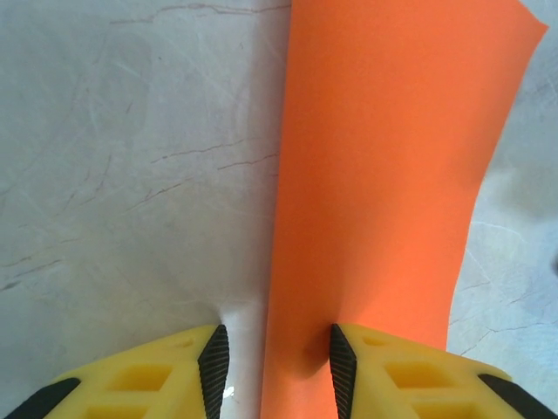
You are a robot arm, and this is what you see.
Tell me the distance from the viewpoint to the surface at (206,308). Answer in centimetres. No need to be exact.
About 9 centimetres.
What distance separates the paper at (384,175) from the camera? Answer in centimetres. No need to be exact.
Roughly 10 centimetres.
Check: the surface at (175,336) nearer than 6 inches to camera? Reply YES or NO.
YES
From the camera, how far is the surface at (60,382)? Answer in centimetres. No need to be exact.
It's roughly 6 centimetres from the lens.
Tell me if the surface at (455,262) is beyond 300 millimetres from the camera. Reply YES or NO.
NO
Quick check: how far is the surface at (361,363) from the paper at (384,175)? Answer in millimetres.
It's about 53 millimetres.
